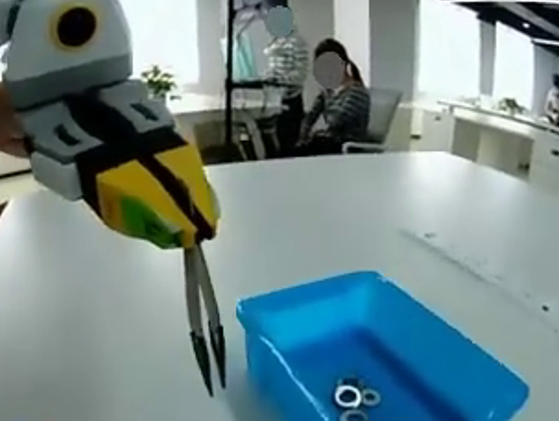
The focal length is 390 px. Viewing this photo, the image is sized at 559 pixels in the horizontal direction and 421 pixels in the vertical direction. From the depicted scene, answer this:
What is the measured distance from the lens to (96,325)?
30.3 cm

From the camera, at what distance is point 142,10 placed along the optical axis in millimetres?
3720

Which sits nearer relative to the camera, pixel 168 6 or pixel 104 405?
pixel 104 405

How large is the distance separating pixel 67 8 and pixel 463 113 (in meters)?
3.398

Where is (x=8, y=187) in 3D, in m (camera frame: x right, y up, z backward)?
(-2.803, 0.334, -3.371)

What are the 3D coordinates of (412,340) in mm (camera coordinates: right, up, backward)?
(99, -92, -263)

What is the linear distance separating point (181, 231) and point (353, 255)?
0.332 metres

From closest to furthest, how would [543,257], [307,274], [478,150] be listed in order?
[307,274], [543,257], [478,150]

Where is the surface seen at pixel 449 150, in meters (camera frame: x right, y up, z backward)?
(1.393, 0.521, -2.975)

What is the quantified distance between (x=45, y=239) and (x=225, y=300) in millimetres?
304

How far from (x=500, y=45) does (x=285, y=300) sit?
657.5 cm

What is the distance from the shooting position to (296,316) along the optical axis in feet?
0.911

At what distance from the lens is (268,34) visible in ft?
6.766

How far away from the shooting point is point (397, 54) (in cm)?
411.7

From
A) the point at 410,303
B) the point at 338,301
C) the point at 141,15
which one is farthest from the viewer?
the point at 141,15

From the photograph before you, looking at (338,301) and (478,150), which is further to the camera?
(478,150)

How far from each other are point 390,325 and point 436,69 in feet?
17.550

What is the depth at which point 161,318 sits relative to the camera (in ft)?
1.044

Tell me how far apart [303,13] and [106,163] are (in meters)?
4.862

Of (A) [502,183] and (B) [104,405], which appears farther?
(A) [502,183]

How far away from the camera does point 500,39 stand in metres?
5.061

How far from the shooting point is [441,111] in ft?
9.898

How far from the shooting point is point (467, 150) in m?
2.971
